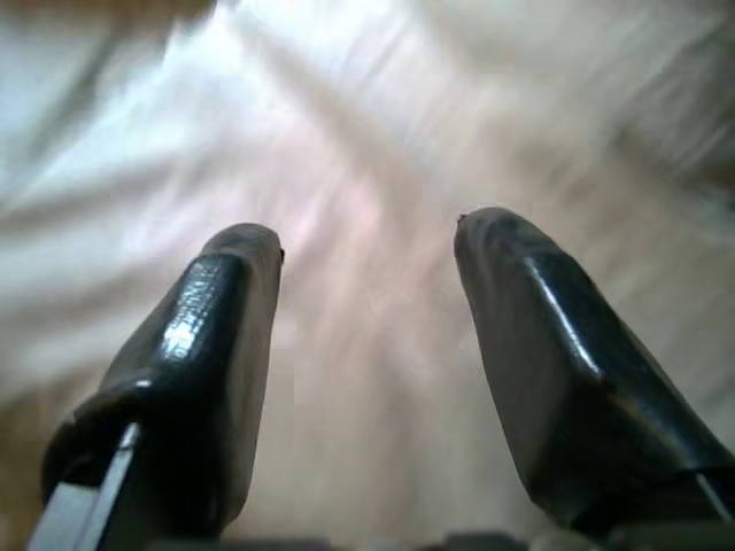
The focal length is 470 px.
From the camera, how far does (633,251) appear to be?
15.1 cm

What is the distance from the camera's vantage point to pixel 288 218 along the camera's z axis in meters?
0.198

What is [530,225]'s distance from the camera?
83mm

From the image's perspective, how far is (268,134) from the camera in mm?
237

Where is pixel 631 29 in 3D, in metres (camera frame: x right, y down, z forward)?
(0.128, -0.117, 0.224)

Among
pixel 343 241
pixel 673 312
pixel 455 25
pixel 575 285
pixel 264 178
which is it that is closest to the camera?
pixel 575 285

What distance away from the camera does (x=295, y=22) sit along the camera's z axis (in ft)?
1.000

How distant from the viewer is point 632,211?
16.1cm

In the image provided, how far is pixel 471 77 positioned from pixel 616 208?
10.3cm

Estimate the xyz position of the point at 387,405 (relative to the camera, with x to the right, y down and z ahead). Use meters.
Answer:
(0.006, 0.042, 0.141)

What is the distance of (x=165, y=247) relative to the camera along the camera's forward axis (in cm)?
20.4

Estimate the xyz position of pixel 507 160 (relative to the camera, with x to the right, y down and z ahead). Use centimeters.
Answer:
(5.6, -4.4, 18.6)

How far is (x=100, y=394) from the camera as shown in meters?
0.060

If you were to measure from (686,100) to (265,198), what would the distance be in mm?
187

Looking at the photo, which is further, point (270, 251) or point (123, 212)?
point (123, 212)

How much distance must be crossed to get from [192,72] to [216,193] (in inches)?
4.75

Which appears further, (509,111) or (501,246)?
(509,111)

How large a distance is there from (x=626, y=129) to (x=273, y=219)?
15.1 cm

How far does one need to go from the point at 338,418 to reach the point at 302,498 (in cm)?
2.5

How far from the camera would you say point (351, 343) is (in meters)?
0.156

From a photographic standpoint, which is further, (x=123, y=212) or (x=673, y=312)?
(x=123, y=212)

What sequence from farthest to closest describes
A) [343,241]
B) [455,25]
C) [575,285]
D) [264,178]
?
[455,25] → [264,178] → [343,241] → [575,285]
